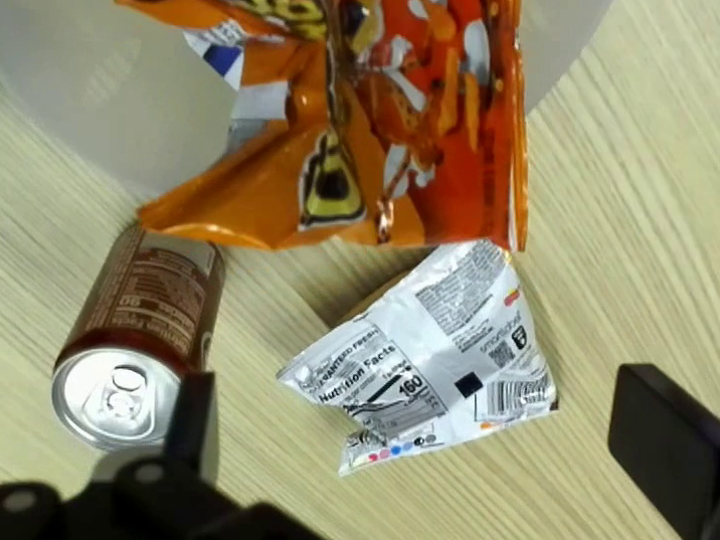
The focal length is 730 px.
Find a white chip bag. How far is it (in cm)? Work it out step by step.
Location: (428, 366)
Opposite edges: (304, 395), (531, 317)
Span in pixels = sqrt((531 - 304)**2 + (395 - 317)**2) = 240 px
True span ~ 11.4 cm
Depth = focal length * true span / span in pixels = 730 * 11.4 / 240 = 34.7 cm
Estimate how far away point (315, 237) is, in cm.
18.6
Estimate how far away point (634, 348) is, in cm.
37.6
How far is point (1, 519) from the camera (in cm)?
10.2
